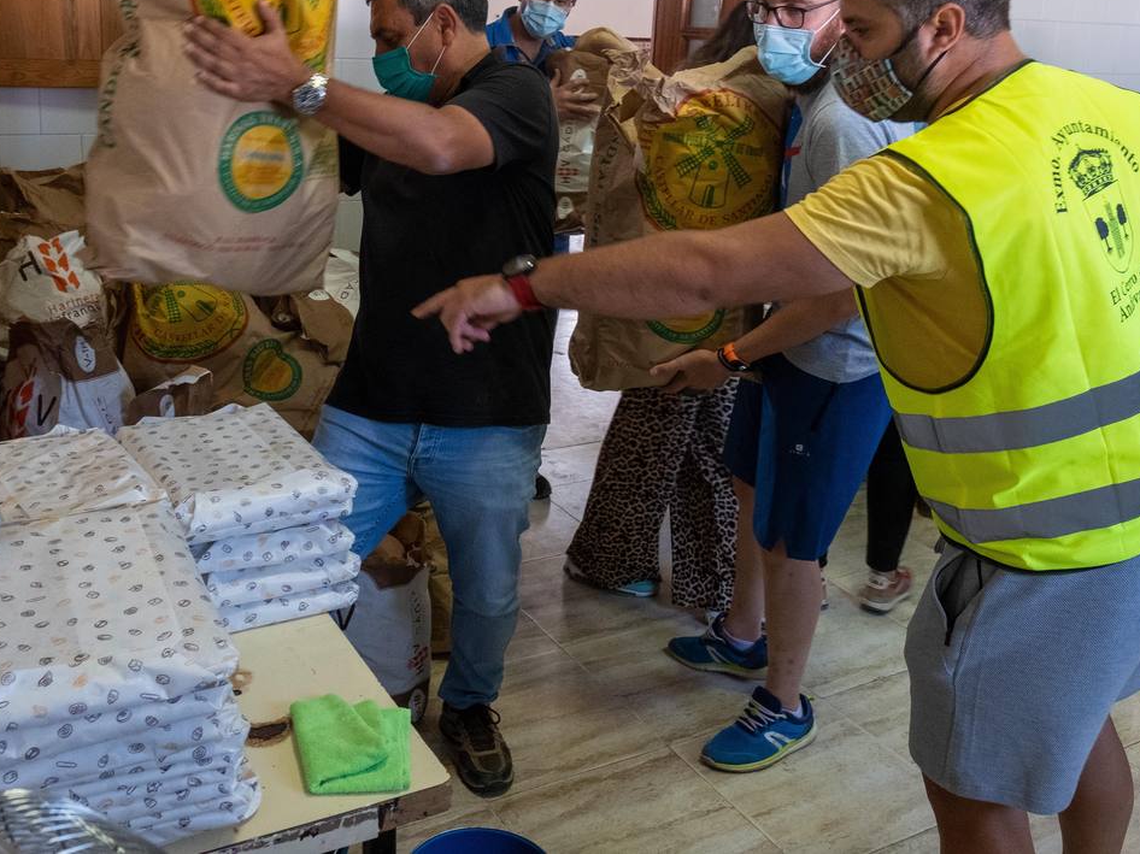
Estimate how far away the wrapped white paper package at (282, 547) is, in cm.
145.6
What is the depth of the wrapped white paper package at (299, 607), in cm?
148.1
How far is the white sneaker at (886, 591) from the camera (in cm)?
316.4
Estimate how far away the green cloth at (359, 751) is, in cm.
120.9
